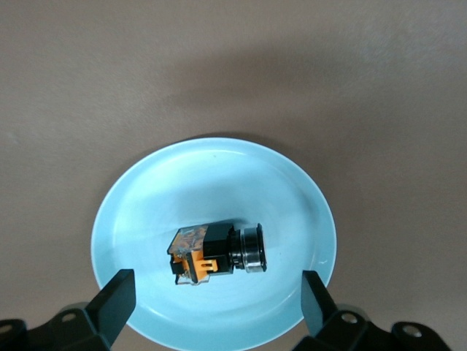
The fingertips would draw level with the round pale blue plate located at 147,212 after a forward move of 0.055 m.
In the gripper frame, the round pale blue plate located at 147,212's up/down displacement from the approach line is 0.032 m up.
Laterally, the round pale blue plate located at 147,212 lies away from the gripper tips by 0.058 m left.
